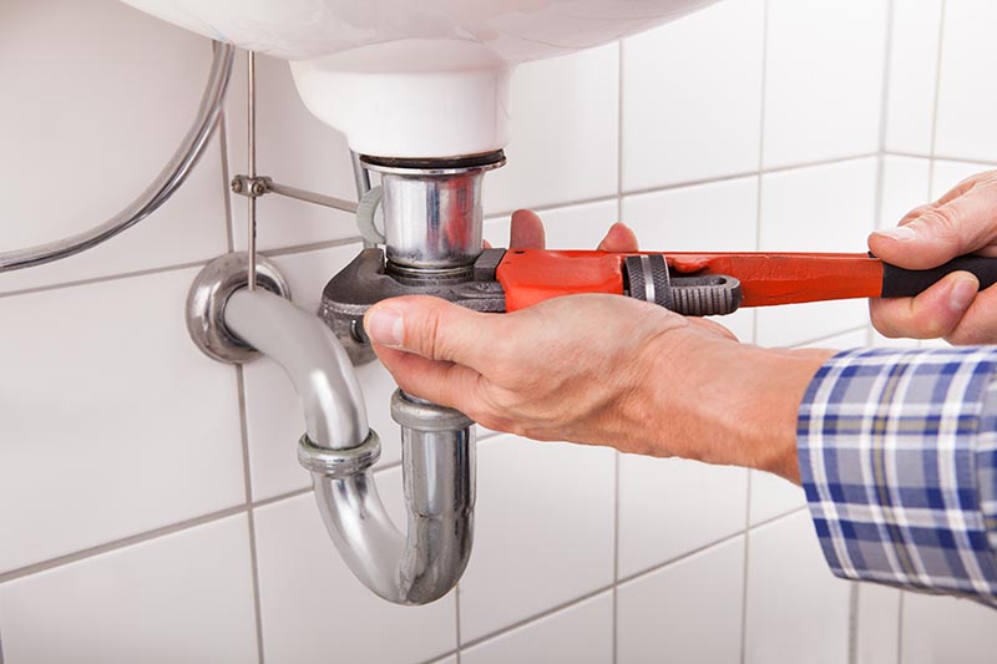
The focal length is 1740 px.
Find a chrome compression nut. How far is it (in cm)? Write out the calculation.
Location: (426, 415)
Edges: (391, 406), (472, 425)
Size in pixels = sqrt((472 - 391)**2 + (425 - 406)**2) = 83 px
Physical size ~ 4.1 cm
Distance from the camera = focal length * physical size / size in pixels = 1740 * 4.1 / 83 = 86.0 cm
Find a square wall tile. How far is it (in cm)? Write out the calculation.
Location: (283, 399)
Edges: (286, 491), (333, 247)
Size in pixels = sqrt((333 - 286)**2 + (491 - 247)**2) = 248 px
Physical size ~ 14.4 cm
Distance from the camera = focal length * physical size / size in pixels = 1740 * 14.4 / 248 = 101.0 cm
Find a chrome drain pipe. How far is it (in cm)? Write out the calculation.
Location: (349, 436)
Edges: (214, 262), (459, 578)
Size in pixels = sqrt((459 - 214)**2 + (578 - 262)**2) = 400 px
Physical size ~ 20.8 cm
Distance from the camera = focal length * physical size / size in pixels = 1740 * 20.8 / 400 = 90.5 cm
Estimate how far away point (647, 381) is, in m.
0.793
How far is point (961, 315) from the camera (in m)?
0.888
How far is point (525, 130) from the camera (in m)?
1.071
